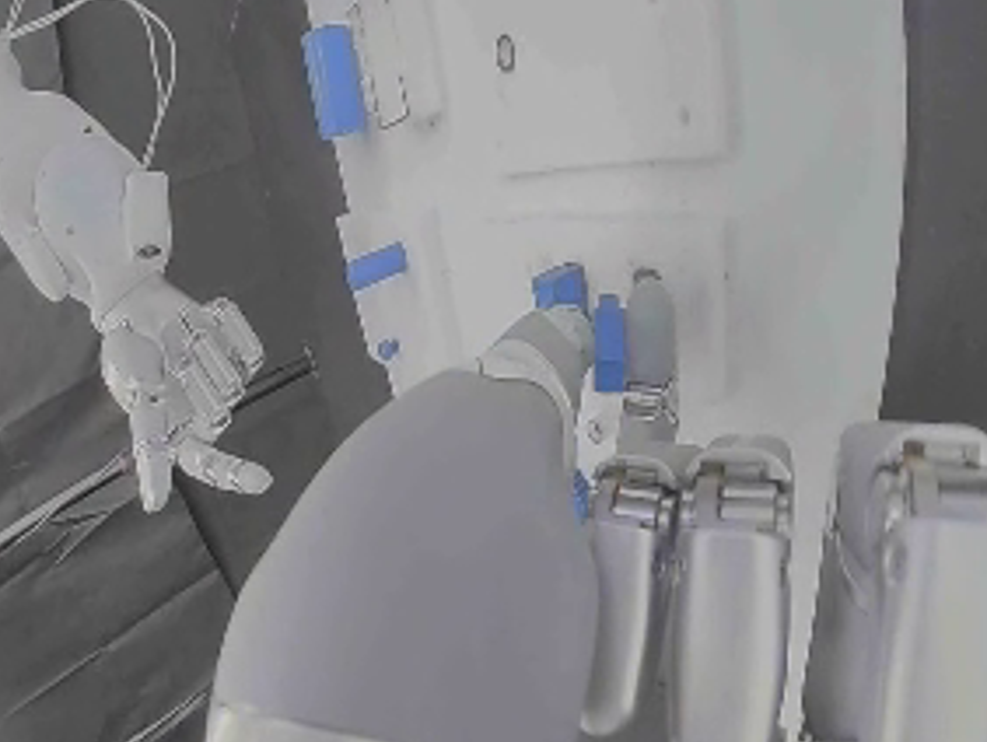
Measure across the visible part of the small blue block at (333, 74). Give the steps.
Physical size ≈ 6.4 cm
Edges: (323, 25), (346, 135)
Size in pixels = √((346 - 323)² + (135 - 25)²) = 112 px
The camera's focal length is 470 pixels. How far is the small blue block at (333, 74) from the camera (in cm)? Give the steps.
Distance from the camera = focal length · physical size / size in pixels = 470 · 6.4 / 112 = 26.9 cm
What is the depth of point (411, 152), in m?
0.27
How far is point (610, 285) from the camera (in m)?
0.17
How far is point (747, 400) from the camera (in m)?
0.15
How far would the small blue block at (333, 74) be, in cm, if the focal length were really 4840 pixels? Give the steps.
Distance from the camera = focal length · physical size / size in pixels = 4840 · 6.4 / 112 = 276.6 cm
